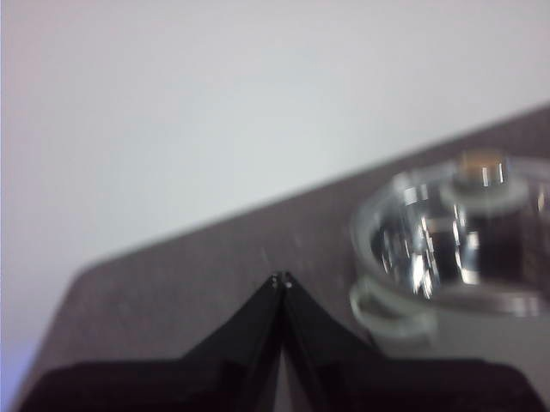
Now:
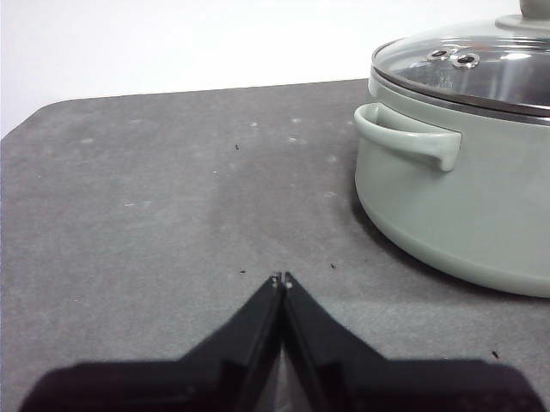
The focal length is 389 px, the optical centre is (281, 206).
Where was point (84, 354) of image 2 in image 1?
out of view
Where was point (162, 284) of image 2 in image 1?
out of view
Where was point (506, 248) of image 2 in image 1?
hidden
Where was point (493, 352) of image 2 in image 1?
out of view
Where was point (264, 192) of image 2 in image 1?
hidden
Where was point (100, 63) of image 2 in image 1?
[116, 225]
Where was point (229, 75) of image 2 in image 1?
[228, 202]
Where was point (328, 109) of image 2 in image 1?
[323, 220]
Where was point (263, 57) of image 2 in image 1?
[254, 180]
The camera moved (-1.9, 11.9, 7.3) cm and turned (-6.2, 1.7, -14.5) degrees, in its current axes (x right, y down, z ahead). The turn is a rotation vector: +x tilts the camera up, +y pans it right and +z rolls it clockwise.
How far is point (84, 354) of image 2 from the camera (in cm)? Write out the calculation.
Same point in image 1: out of view, so can't triangulate
Estimated depth ≈ 24.9 cm
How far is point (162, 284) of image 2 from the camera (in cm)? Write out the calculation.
Same point in image 1: out of view, so can't triangulate
Estimated depth ≈ 30.0 cm
